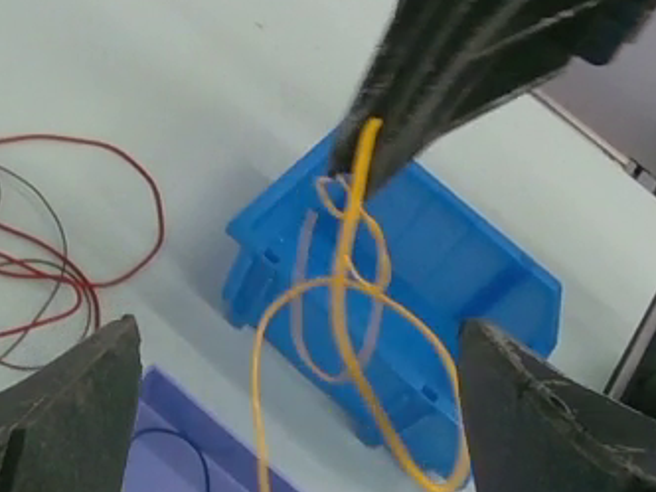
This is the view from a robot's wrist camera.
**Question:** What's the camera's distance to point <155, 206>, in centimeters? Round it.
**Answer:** 63 cm

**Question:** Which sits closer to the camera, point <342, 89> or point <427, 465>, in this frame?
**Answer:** point <427, 465>

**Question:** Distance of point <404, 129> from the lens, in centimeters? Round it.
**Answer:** 17 cm

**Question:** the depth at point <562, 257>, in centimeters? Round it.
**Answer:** 74 cm

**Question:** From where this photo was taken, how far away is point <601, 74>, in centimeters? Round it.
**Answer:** 86 cm

